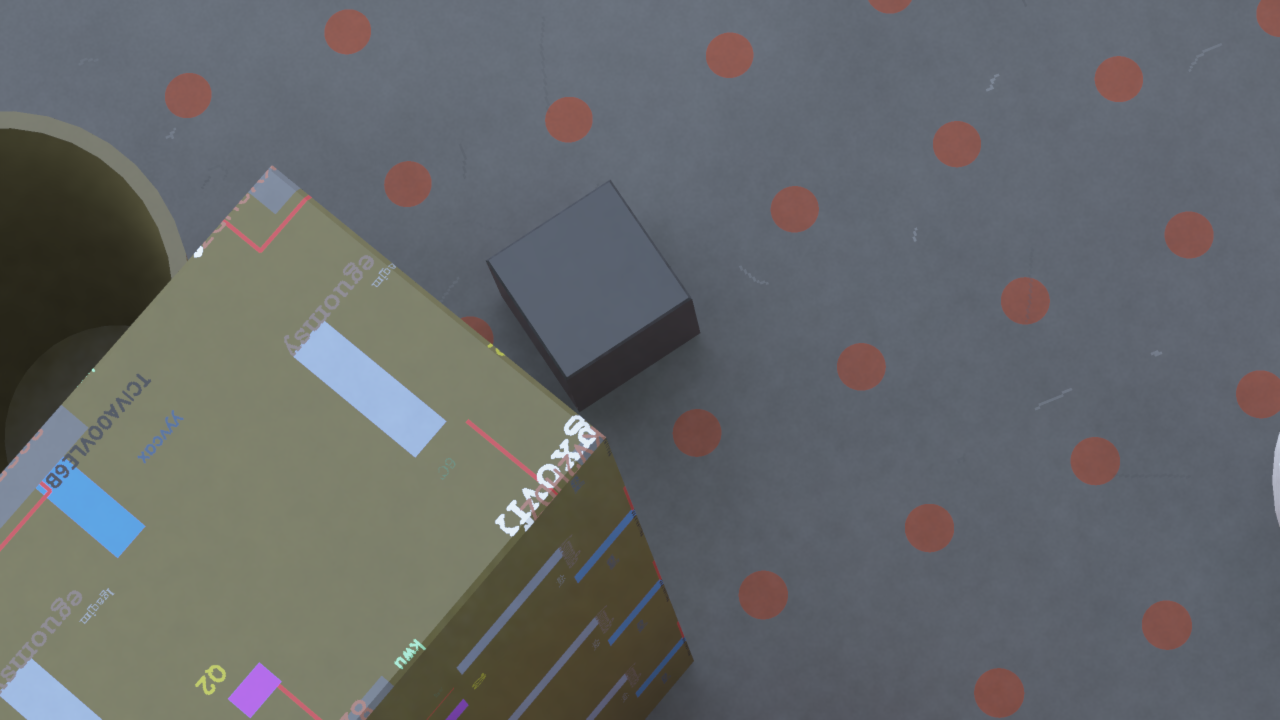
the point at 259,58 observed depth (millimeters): 737
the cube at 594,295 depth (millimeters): 692
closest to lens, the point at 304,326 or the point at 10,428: point at 304,326
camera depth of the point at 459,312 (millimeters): 722
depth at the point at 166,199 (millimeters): 732
